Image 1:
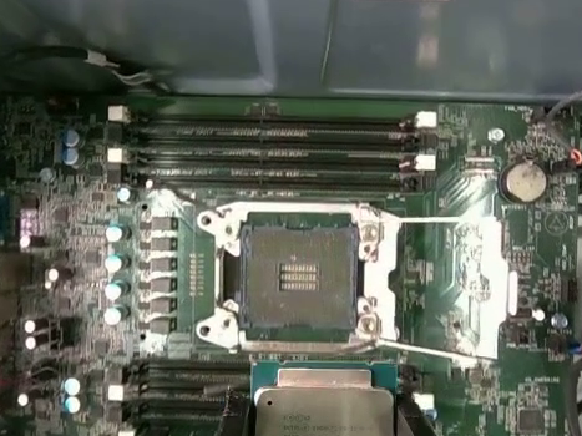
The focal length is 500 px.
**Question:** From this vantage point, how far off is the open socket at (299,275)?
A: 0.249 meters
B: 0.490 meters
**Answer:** A

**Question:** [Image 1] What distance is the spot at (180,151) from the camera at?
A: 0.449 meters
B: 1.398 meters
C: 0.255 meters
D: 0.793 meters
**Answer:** C

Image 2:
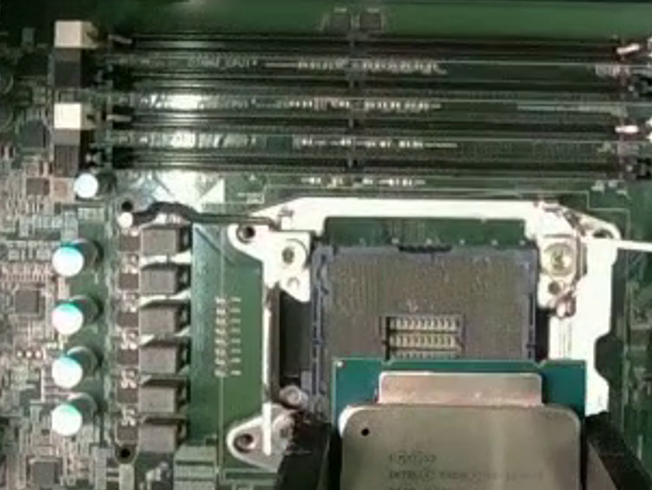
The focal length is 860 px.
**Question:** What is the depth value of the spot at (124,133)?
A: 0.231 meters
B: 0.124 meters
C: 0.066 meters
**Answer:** A

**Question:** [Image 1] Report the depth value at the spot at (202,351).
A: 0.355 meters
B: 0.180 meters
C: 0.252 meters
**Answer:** C

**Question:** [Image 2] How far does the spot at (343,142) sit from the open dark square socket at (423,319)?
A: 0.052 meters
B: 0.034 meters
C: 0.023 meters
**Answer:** A

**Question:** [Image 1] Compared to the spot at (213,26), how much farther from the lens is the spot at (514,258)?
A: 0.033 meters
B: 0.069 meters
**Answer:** B

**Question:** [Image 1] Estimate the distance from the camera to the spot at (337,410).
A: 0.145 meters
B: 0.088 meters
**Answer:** A

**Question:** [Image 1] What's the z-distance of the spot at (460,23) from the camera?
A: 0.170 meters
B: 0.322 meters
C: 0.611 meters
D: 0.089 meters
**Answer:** A

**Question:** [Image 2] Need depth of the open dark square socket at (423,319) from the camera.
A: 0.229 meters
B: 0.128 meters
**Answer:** A

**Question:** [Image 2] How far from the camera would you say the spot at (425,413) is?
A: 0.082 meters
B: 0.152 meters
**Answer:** B

